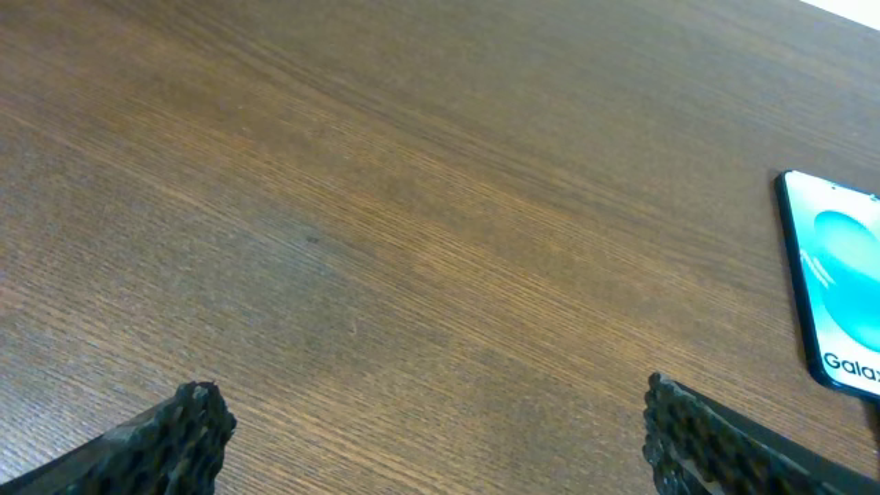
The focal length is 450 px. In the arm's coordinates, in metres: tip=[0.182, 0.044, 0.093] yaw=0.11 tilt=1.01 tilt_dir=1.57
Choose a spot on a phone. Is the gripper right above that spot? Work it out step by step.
Phone: at (829, 212)
Spot straight below the gripper: (395, 459)
Gap right in the picture ≈ 0.279 m
Gap up in the picture ≈ 0.154 m
Picture right, in the arm's axes = (cos(yaw), sin(yaw)) = (cos(0.11), sin(0.11)) = (0.994, 0.110)
Picture up, in the arm's axes = (-sin(yaw), cos(yaw)) = (-0.110, 0.994)
Move = gap right × picture right + gap up × picture up = 0.279 × (0.994, 0.110) + 0.154 × (-0.110, 0.994) = (0.260, 0.184) m
New position = tip + move = (0.182, 0.044) + (0.260, 0.184) = (0.442, 0.228) m
Length of the move = √(0.260² + 0.184²) = 0.319 m
Lined up (within 0.02 m)? 0.319 ≥ 0.02, so no
